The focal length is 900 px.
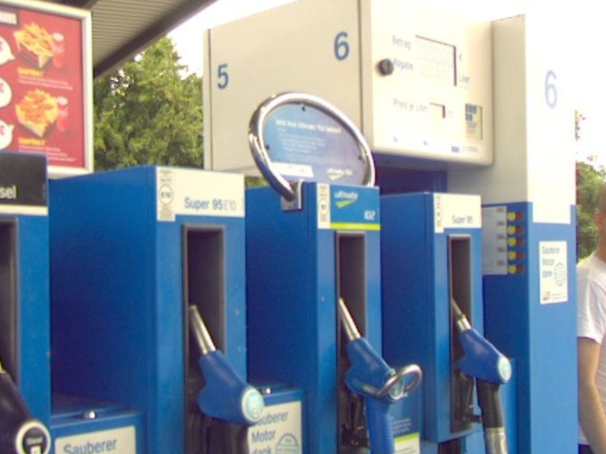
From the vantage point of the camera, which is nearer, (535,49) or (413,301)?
(535,49)

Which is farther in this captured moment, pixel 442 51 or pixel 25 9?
pixel 442 51

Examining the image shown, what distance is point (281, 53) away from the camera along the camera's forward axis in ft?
6.87

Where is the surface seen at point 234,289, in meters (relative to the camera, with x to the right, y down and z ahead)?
(-0.15, 0.13, 1.96)

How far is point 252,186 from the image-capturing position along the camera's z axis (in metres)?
1.76

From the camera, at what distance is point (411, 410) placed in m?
10.2

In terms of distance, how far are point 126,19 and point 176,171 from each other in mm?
279

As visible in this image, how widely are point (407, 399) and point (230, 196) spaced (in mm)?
9906

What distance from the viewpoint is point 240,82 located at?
2.21 m

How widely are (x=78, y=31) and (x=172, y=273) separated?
699mm

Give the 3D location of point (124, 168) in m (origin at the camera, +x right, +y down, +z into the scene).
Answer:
(-0.32, -0.10, 1.56)

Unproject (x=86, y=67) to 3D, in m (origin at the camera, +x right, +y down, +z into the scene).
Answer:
(-0.38, -0.27, 1.54)

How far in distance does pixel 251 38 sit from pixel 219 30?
0.11 m

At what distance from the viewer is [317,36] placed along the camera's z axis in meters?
2.02

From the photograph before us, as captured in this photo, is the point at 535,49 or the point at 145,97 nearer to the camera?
the point at 145,97

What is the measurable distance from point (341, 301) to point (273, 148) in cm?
40

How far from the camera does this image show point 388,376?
1298 centimetres

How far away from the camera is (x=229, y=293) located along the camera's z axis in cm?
200

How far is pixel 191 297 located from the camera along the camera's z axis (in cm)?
202

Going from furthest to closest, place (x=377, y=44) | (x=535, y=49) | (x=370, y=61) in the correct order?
(x=535, y=49)
(x=370, y=61)
(x=377, y=44)

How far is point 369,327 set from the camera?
86.8 feet

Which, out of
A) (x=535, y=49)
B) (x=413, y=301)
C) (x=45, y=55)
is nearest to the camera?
(x=45, y=55)

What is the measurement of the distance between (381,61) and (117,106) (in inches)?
22.1
